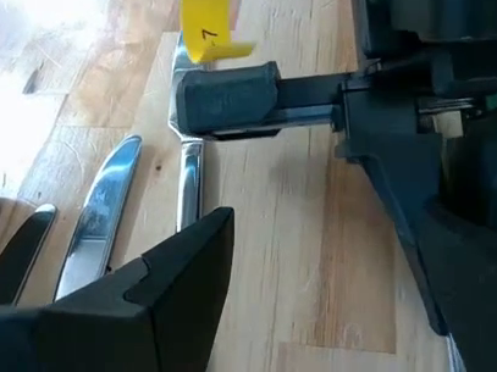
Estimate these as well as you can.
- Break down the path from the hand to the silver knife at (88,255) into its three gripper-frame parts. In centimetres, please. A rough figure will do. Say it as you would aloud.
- Ten centimetres to the left, then four centimetres down, then five centimetres forward.
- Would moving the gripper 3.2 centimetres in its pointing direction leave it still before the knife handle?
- Yep.
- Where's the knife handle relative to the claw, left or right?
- Left.
